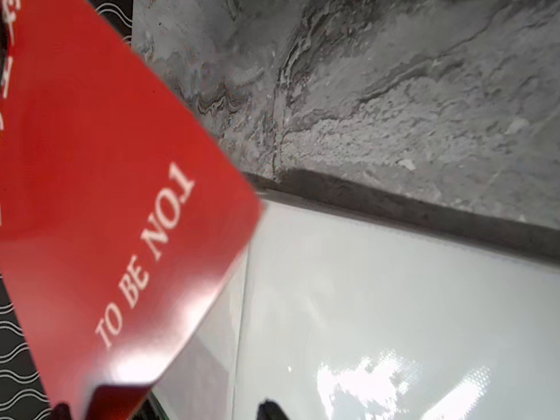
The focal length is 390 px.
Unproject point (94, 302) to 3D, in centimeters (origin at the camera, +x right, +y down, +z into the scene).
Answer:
(-4.4, 2.1, 8.4)

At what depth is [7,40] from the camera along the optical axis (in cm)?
9.6

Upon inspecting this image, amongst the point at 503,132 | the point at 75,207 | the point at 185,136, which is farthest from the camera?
the point at 503,132

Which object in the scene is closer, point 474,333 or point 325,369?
point 474,333

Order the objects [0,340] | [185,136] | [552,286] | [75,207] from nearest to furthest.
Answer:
[185,136] → [75,207] → [552,286] → [0,340]

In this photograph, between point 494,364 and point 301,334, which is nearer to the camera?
point 494,364

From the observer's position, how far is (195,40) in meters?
0.361

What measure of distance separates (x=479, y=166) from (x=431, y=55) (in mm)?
49

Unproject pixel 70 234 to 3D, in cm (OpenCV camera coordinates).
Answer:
(-5.2, 0.6, 8.6)

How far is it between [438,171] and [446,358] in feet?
0.224

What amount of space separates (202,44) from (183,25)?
52mm

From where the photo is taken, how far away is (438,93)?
0.184 m

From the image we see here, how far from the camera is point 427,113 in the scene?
0.188 meters

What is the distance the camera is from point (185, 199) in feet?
0.216

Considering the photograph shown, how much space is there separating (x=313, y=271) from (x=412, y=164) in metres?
0.065

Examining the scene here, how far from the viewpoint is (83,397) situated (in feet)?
0.295

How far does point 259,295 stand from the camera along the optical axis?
0.247 meters

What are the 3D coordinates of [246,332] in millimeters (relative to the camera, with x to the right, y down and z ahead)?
(-24, 75, 258)

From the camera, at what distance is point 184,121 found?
0.211ft

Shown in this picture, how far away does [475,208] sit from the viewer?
17.4 cm

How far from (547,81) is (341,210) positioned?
9.3 cm

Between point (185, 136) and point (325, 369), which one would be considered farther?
point (325, 369)

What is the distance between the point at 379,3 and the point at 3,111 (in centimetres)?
17.7
